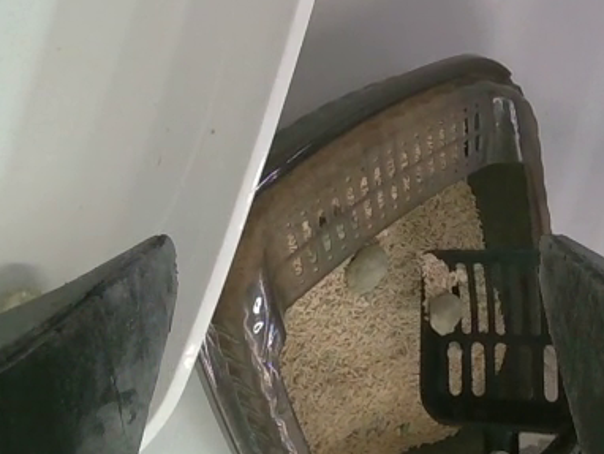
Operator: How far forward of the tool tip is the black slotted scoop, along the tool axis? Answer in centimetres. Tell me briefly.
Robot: The black slotted scoop: 7.0 cm.
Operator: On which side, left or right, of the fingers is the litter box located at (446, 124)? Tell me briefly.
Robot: For the litter box located at (446, 124), it's right.
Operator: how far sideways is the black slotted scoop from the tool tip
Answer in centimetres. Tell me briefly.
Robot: It's 7.9 cm right.
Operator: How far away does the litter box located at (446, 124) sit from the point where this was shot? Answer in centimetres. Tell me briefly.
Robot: Roughly 35.4 cm.
